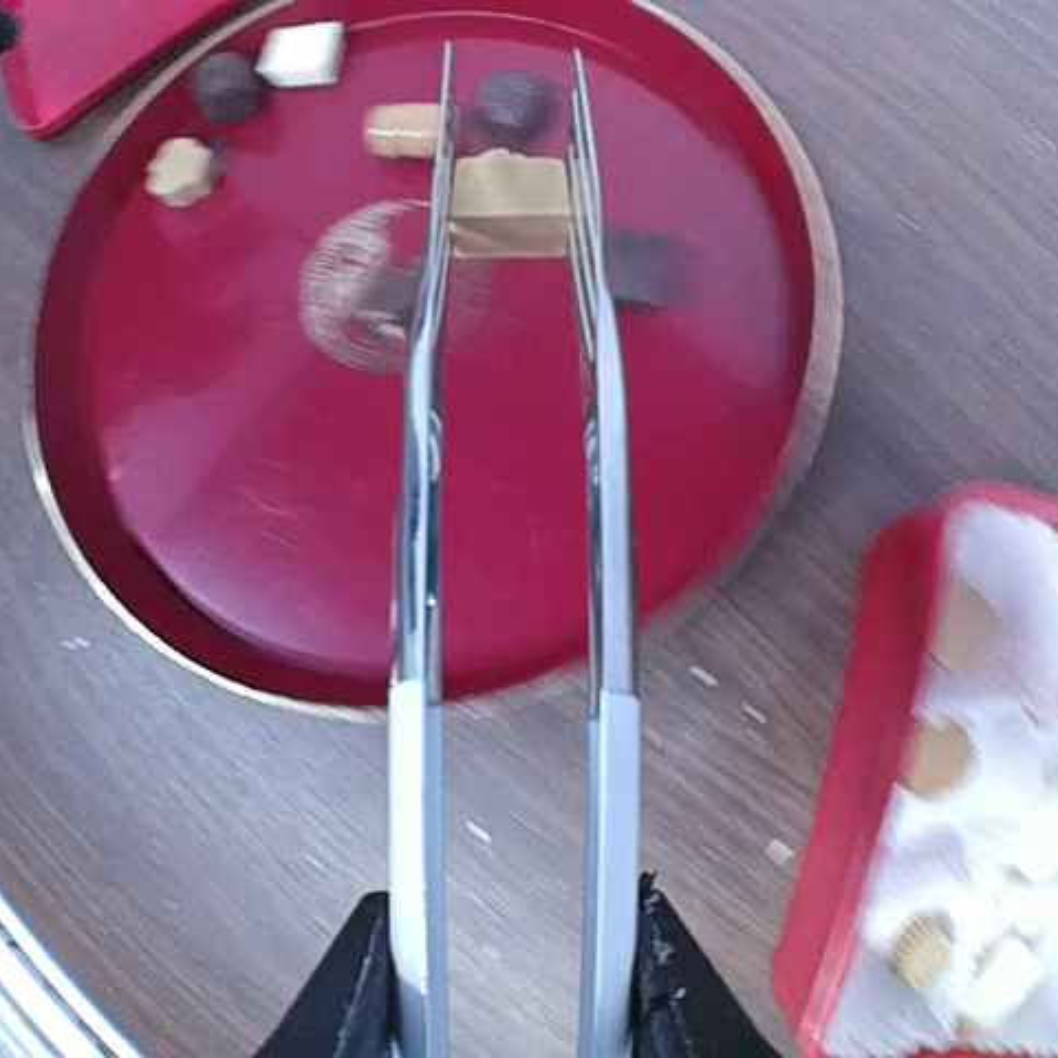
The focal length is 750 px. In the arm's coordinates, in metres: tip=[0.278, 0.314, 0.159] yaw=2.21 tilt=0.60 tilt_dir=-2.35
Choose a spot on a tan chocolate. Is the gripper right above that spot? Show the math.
Tan chocolate: pixel (510, 203)
Going straight down, the gripper lands at: (563, 770)
Error right in the picture ≈ 0.000 m
Error up in the picture ≈ 0.122 m
Picture right, in the arm's axes = (cos(yaw), sin(yaw)) = (cos(2.21), sin(2.21)) = (-0.597, 0.803)
Picture up, in the arm's axes = (-sin(yaw), cos(yaw)) = (-0.803, -0.597)
Move = error right * picture right + error up * picture up = 0.000 * (-0.597, 0.803) + 0.122 * (-0.803, -0.597) = (-0.098, -0.073) m
Goal = tip + move = (0.278, 0.314) + (-0.098, -0.073) = (0.180, 0.241) m
Distance to move = sqrt((-0.098)^2 + (-0.073)^2) = 0.122 m
Lined up (within 0.02 m)? 0.122 >= 0.02, so no
